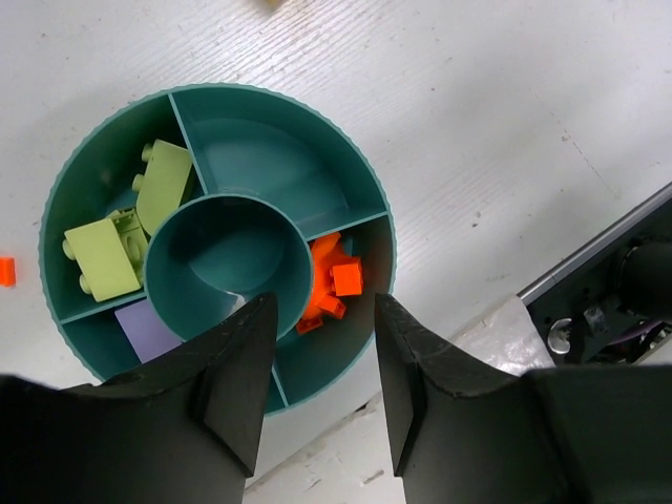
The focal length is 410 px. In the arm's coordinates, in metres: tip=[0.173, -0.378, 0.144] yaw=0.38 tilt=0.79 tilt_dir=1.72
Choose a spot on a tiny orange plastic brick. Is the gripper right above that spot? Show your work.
Tiny orange plastic brick: pixel (7, 273)
Going straight down, the gripper lands at: (317, 295)
Error right in the picture ≈ -0.164 m
Error up in the picture ≈ -0.002 m
Picture right, in the arm's axes = (cos(yaw), sin(yaw)) = (cos(0.38), sin(0.38)) = (0.929, 0.371)
Picture up, in the arm's axes = (-sin(yaw), cos(yaw)) = (-0.371, 0.929)
Move = error right · picture right + error up · picture up = -0.164 · (0.929, 0.371) + (-0.002) · (-0.371, 0.929) = (-0.152, -0.063) m
Goal = tip + move = (0.173, -0.378) + (-0.152, -0.063) = (0.021, -0.441) m
Distance to move = √((-0.152)² + (-0.063)²) = 0.165 m
Lined up (within 0.02 m)? 0.165 ≥ 0.02, so no
